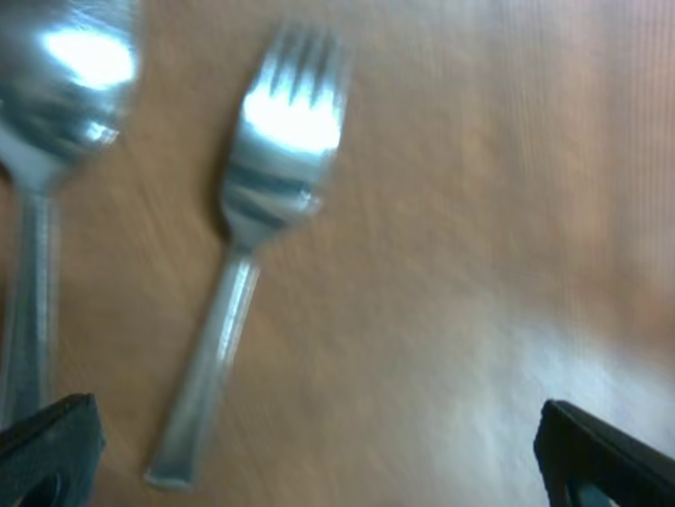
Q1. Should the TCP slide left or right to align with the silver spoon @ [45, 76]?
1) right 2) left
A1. 2

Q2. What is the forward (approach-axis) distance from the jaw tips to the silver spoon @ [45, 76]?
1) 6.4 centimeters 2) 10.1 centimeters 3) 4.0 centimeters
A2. 1

